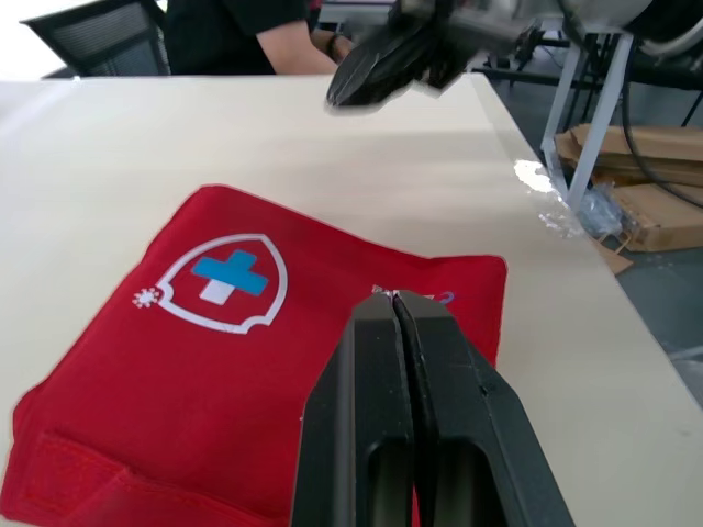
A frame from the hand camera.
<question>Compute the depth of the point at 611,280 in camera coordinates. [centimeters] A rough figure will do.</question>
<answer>27cm</answer>
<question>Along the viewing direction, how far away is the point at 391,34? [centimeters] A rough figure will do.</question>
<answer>23cm</answer>
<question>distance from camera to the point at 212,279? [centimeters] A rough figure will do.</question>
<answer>22cm</answer>
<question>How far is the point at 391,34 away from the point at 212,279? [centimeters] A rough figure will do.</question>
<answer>16cm</answer>
